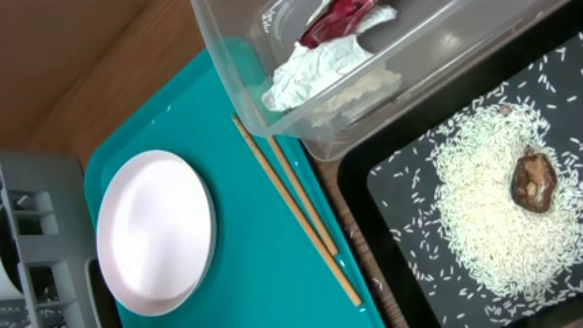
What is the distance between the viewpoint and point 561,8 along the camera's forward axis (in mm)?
324

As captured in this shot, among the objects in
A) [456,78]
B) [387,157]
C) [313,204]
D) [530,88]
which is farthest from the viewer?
[313,204]

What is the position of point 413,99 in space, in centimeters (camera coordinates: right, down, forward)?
(10.6, -5.6, 38.2)

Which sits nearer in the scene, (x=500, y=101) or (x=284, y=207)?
(x=500, y=101)

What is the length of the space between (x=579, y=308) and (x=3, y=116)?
724 mm

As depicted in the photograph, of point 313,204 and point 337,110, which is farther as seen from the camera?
point 313,204

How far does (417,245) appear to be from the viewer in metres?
0.363

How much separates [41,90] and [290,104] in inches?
16.95

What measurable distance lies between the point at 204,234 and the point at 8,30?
0.335 meters

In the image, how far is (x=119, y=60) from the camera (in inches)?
24.14

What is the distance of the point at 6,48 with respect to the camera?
0.564 meters

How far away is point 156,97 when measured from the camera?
538 millimetres

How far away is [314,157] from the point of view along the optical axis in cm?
42.9

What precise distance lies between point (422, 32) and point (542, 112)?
0.387 ft

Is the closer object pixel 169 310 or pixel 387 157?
pixel 387 157

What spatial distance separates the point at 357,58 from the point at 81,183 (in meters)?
0.418

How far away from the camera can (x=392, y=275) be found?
36.5 centimetres

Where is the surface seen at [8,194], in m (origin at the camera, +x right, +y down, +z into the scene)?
(-0.323, 0.036, 0.526)

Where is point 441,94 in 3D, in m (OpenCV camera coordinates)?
(0.126, -0.057, 0.366)

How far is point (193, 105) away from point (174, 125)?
0.115ft

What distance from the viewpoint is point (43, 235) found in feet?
1.727

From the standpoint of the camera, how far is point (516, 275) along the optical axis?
0.319 m

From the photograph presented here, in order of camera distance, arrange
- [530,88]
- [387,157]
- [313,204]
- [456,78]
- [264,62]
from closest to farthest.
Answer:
[530,88], [456,78], [387,157], [313,204], [264,62]
